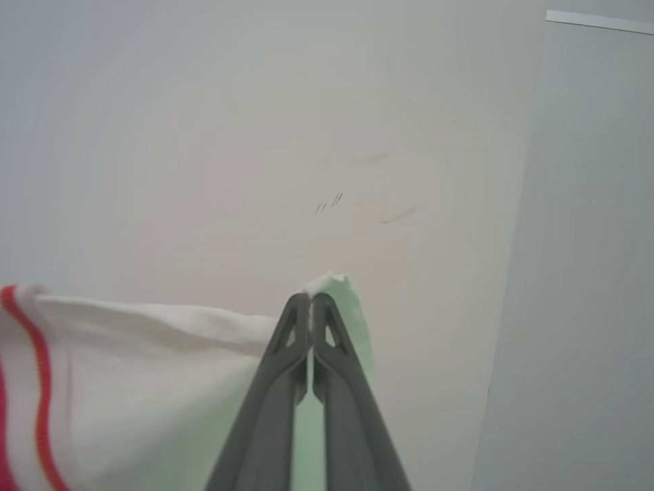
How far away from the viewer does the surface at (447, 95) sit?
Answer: 0.382m
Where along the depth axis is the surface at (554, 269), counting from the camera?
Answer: 0.388m
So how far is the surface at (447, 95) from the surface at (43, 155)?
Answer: 0.472m
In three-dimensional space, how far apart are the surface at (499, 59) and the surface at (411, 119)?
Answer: 0.123m
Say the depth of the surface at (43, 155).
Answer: 0.365m
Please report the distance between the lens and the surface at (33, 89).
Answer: 0.366m
